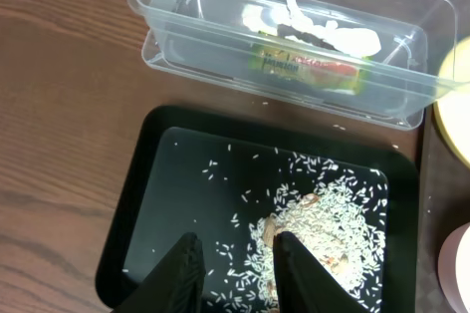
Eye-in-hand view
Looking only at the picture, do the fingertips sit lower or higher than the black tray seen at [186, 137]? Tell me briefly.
In the picture, the fingertips appear lower than the black tray seen at [186, 137].
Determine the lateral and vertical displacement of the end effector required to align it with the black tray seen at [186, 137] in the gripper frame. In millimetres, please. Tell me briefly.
Move 51 millimetres to the left and 85 millimetres down.
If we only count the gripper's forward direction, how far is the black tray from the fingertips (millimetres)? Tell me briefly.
Roughly 242 millimetres.
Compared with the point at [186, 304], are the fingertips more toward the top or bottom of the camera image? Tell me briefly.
The fingertips are closer to the top edge than the point at [186, 304].
